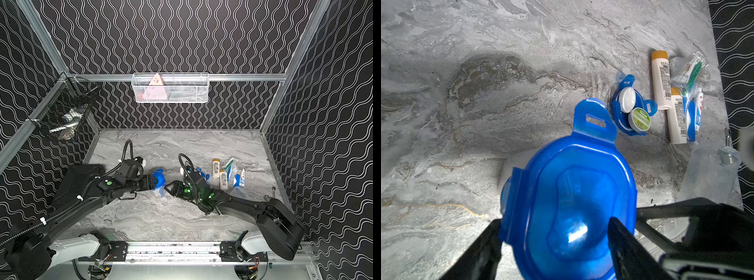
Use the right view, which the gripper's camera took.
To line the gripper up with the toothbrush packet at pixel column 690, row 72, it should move 0.303 meters right and 0.045 meters up.
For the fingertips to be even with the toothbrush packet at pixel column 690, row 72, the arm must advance 0.320 meters.
